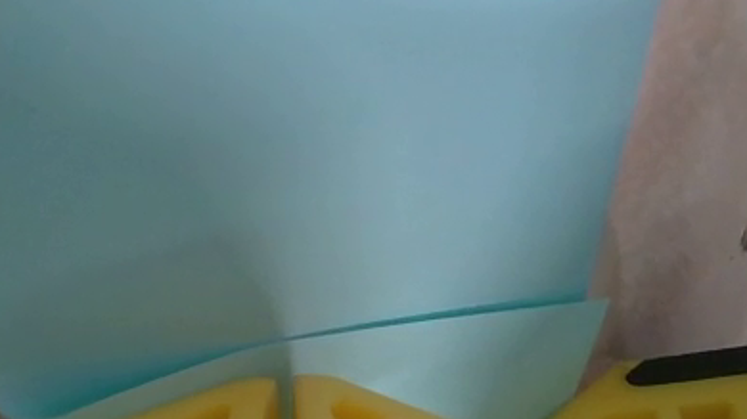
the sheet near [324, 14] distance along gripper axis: 0.012 m
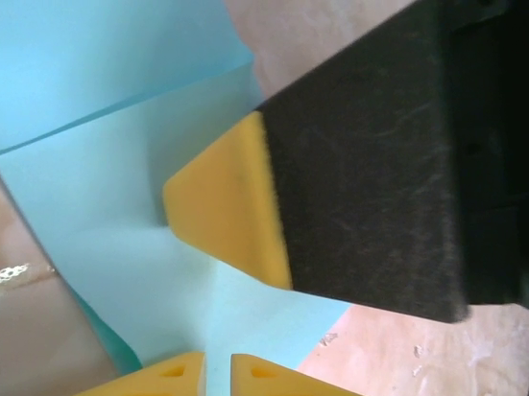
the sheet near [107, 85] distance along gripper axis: 0.038 m
